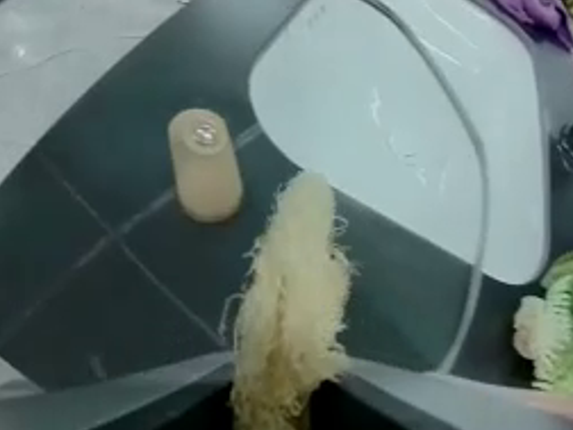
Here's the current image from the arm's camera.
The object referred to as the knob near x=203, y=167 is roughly 7 cm long.
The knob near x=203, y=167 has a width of 4 cm.
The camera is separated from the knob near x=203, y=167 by 18 cm.
